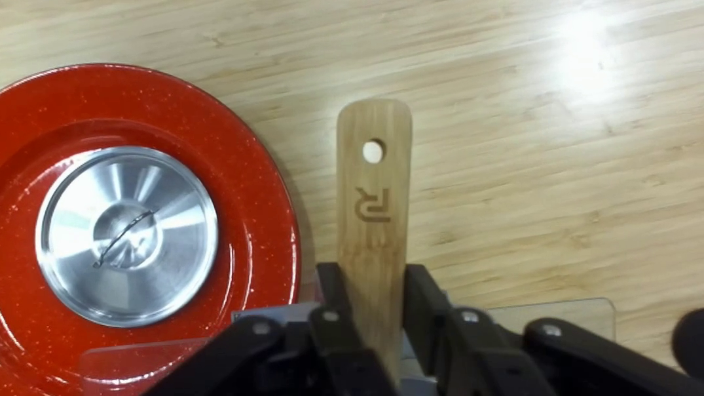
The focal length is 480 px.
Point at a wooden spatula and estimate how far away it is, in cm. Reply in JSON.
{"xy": [374, 120], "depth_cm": 15.4}
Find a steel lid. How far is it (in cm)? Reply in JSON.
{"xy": [127, 227], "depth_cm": 31.6}
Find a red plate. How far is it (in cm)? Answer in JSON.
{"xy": [2, 339], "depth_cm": 31.8}
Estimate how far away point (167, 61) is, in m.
0.336
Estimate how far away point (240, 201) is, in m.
0.320
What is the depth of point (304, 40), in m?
0.335
